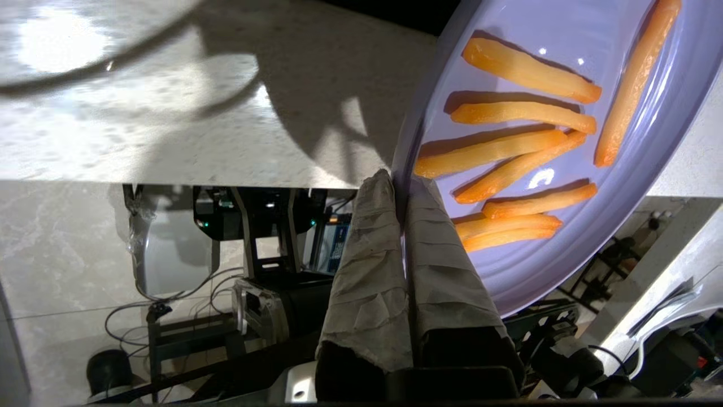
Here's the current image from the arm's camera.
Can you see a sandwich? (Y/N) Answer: N
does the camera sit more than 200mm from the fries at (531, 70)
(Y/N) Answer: N
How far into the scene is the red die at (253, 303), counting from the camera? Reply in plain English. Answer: I don't see any red die in this image.
